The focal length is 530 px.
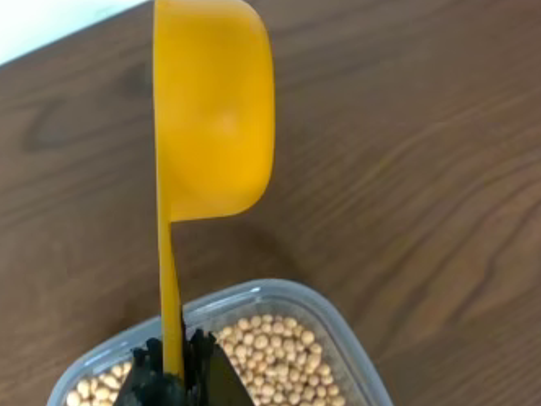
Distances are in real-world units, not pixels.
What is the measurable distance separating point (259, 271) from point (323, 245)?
0.153ft

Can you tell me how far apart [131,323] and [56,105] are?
20.0cm

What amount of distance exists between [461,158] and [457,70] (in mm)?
81

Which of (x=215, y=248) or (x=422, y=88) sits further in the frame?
(x=422, y=88)

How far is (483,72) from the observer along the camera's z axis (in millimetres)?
442

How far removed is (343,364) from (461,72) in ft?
0.886

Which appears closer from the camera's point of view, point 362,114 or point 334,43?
point 362,114

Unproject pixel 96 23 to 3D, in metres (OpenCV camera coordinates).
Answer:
(-0.157, -0.164, 0.461)

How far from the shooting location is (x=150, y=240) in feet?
1.204

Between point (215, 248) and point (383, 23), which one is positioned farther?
point (383, 23)

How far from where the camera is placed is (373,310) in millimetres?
351

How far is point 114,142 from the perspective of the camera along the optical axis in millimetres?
403

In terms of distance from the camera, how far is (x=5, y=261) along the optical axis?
35.4 cm

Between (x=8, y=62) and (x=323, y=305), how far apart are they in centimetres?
35.4

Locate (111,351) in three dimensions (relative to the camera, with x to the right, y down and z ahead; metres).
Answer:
(-0.080, 0.075, 0.258)

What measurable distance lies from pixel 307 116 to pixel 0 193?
244 millimetres

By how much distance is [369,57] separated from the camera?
44.7 cm

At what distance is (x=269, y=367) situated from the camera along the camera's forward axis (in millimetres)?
291

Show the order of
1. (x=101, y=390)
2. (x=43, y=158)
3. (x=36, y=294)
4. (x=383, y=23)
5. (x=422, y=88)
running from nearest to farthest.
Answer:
(x=101, y=390)
(x=36, y=294)
(x=43, y=158)
(x=422, y=88)
(x=383, y=23)

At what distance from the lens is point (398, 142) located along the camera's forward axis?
0.410 metres

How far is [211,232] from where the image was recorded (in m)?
0.370

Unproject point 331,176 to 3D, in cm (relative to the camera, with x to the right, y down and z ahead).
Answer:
(4.1, -1.9, 39.5)

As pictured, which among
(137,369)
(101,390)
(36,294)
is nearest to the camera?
(137,369)
